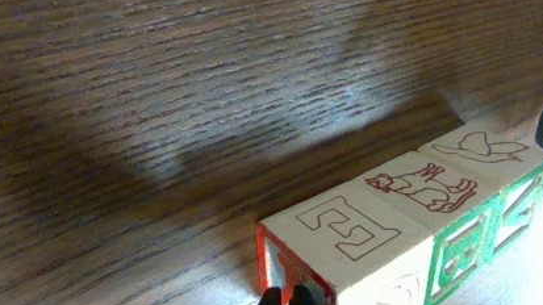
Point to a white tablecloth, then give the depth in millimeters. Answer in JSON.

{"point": null, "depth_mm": null}

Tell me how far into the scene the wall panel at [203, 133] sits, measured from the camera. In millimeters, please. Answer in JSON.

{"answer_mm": null}

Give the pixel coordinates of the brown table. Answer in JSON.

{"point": [133, 79]}

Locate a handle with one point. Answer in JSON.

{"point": null}

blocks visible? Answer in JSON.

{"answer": true}

